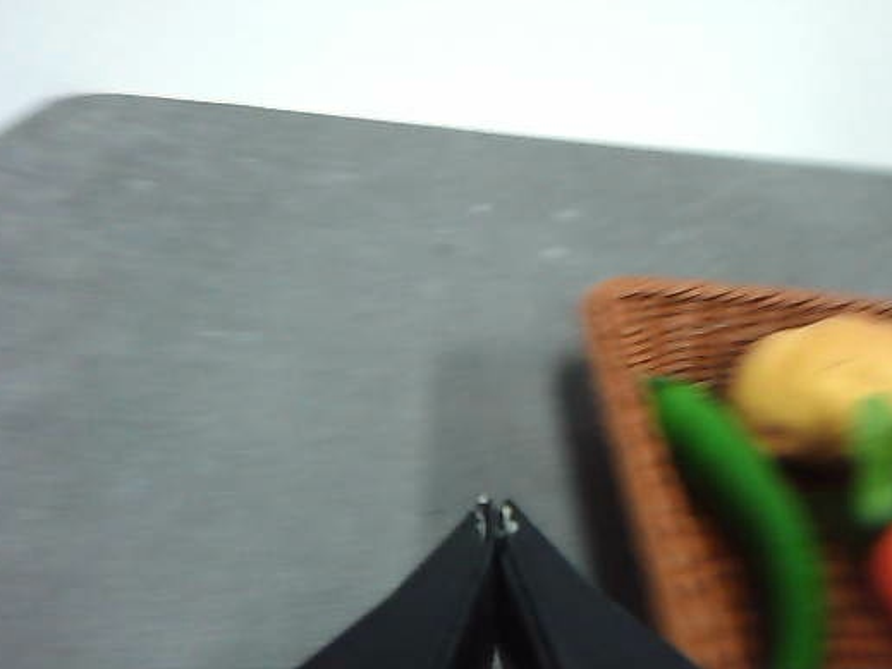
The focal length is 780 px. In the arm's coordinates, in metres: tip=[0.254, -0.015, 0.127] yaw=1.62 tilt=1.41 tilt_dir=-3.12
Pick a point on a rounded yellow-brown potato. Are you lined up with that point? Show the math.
Rounded yellow-brown potato: at (801, 380)
Going straight down, the gripper lands: below the picture
Error right in the picture ≈ 0.129 m
Error up in the picture ≈ 0.165 m
Picture right, in the arm's axes = (cos(yaw), sin(yaw)) = (cos(1.62), sin(1.62)) = (-0.049, 0.999)
Picture up, in the arm's axes = (-sin(yaw), cos(yaw)) = (-0.999, -0.049)
Move = error right × picture right + error up × picture up = 0.129 × (-0.049, 0.999) + 0.165 × (-0.999, -0.049) = (-0.171, 0.121) m
Target = tip + move = (0.254, -0.015) + (-0.171, 0.121) = (0.083, 0.106) m
Length of the move = √((-0.171)² + 0.121²) = 0.209 m
Lined up (within 0.02 m)? 0.209 ≥ 0.02, so no
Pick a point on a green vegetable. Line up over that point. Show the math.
Green vegetable: at (751, 497)
Going straight down, the gripper lands: below the picture
Error right in the picture ≈ 0.102 m
Error up in the picture ≈ 0.116 m
Picture right, in the arm's axes = (cos(yaw), sin(yaw)) = (cos(1.62), sin(1.62)) = (-0.049, 0.999)
Picture up, in the arm's axes = (-sin(yaw), cos(yaw)) = (-0.999, -0.049)
Move = error right × picture right + error up × picture up = 0.102 × (-0.049, 0.999) + 0.116 × (-0.999, -0.049) = (-0.121, 0.096) m
Target = tip + move = (0.254, -0.015) + (-0.121, 0.096) = (0.133, 0.081) m
Length of the move = √((-0.121)² + 0.096²) = 0.154 m
Lined up before the move (within 0.02 m)? 0.154 ≥ 0.02, so no
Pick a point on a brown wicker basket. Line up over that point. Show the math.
Brown wicker basket: at (648, 325)
Going straight down, the gripper lands: below the picture
Error right in the picture ≈ 0.079 m
Error up in the picture ≈ 0.217 m
Picture right, in the arm's axes = (cos(yaw), sin(yaw)) = (cos(1.62), sin(1.62)) = (-0.049, 0.999)
Picture up, in the arm's axes = (-sin(yaw), cos(yaw)) = (-0.999, -0.049)
Move = error right × picture right + error up × picture up = 0.079 × (-0.049, 0.999) + 0.217 × (-0.999, -0.049) = (-0.221, 0.068) m
Target = tip + move = (0.254, -0.015) + (-0.221, 0.068) = (0.033, 0.053) m
Length of the move = √((-0.221)² + 0.068²) = 0.231 m
Lined up before the move (within 0.02 m)? 0.231 ≥ 0.02, so no
